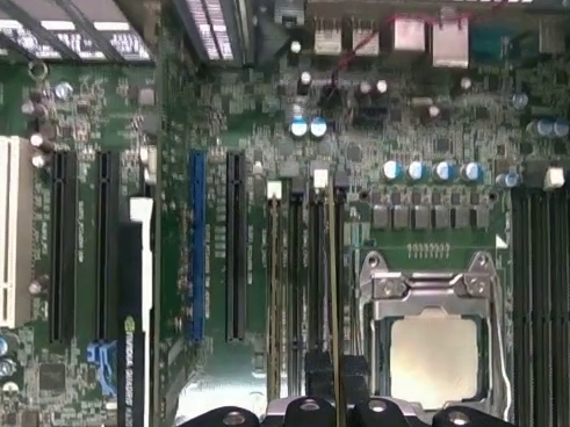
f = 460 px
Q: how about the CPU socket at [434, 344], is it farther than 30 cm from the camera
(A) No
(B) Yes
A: A
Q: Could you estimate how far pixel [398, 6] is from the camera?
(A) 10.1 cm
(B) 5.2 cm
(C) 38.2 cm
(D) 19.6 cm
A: D
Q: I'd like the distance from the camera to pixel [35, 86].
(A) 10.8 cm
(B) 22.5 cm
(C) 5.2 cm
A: B
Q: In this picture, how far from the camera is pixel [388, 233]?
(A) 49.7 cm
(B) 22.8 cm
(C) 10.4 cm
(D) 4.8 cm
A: B
